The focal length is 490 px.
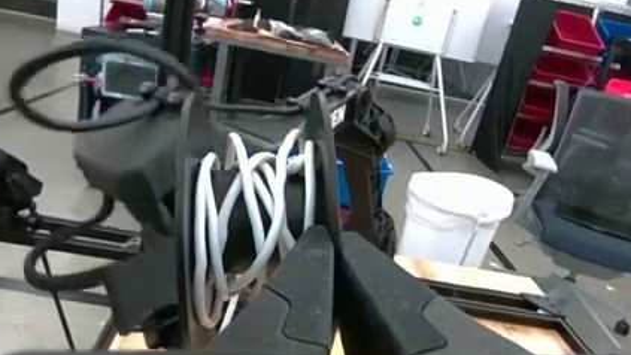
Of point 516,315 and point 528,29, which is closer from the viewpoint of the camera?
point 516,315

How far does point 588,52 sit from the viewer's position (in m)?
4.296

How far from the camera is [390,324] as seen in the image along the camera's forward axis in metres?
0.068

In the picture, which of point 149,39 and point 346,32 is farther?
point 346,32

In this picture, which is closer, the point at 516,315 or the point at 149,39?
the point at 516,315

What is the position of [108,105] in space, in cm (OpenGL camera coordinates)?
(-111.6, 38.9, -252.5)

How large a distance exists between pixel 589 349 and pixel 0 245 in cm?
213.9

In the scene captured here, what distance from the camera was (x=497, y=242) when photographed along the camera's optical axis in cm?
303.7

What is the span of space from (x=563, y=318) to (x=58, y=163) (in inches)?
108.47

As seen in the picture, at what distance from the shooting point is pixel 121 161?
27.0cm

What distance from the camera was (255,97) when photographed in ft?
11.711

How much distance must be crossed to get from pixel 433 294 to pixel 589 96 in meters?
2.647

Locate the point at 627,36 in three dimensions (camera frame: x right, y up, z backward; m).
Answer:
(2.841, 1.292, -4.520)

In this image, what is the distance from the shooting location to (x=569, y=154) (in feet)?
7.758

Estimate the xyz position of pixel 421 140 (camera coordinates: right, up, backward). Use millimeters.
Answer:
(1075, 377, -5016)

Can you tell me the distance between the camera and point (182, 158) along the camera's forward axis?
4.59 inches

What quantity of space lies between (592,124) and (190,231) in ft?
8.596

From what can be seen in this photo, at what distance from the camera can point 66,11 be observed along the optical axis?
535.2 cm

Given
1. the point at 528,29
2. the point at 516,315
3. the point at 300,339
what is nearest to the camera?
the point at 300,339

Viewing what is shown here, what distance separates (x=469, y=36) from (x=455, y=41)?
0.138m

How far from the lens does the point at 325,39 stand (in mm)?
2553

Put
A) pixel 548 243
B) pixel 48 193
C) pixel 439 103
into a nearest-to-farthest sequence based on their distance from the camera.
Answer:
pixel 548 243
pixel 48 193
pixel 439 103

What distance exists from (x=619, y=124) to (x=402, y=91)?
3.341 meters
